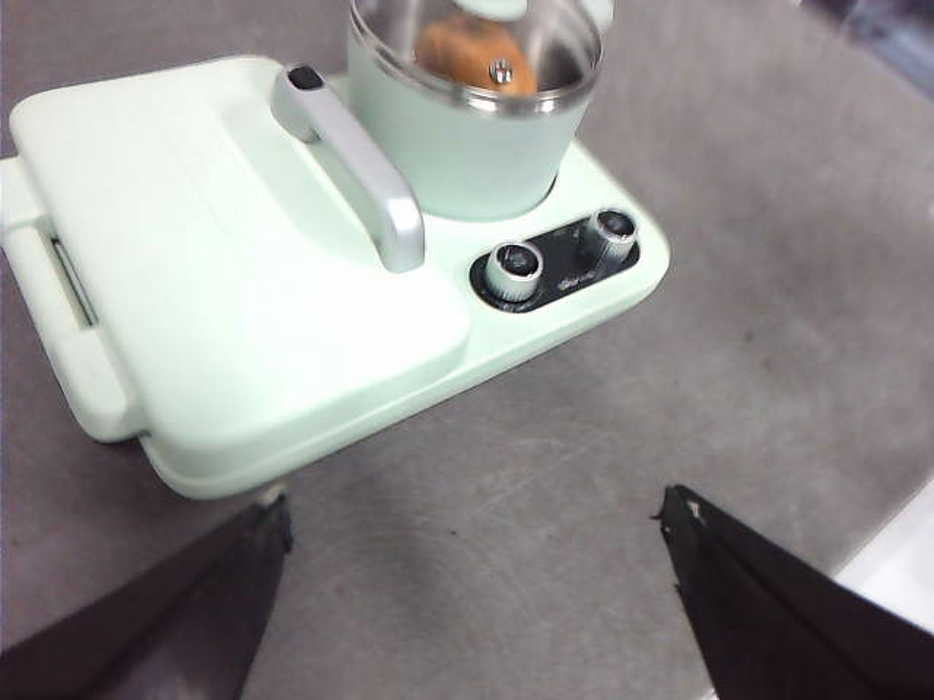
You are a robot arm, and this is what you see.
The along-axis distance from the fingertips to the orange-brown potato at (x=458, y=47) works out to 34 centimetres.
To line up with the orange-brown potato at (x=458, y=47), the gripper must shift left.
